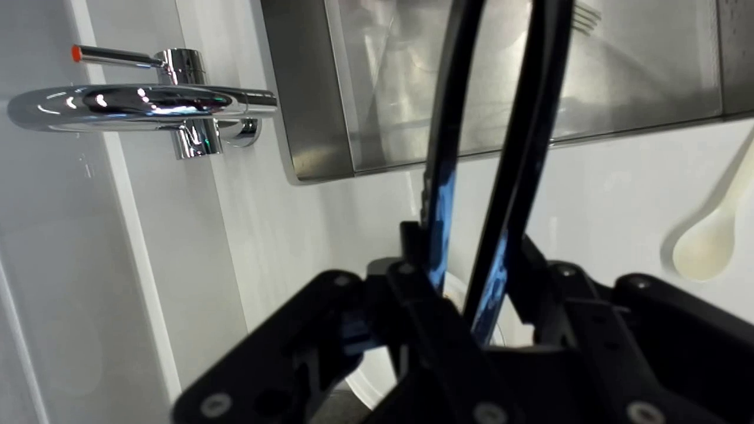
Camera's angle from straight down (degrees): 25 degrees
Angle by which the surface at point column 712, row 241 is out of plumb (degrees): 86 degrees
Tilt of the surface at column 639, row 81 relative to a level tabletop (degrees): 3 degrees
